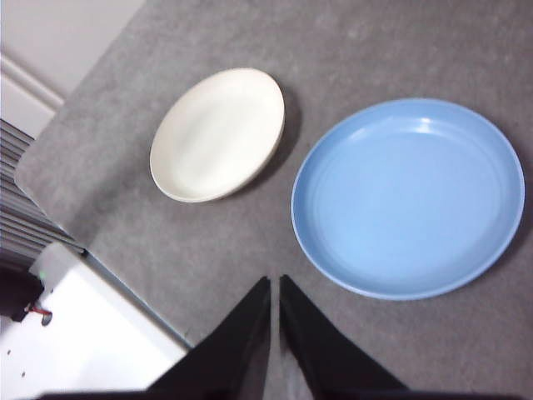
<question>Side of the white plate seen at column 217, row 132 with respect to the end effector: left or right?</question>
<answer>left</answer>
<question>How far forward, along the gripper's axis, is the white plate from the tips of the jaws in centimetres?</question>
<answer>about 40.1 centimeters</answer>
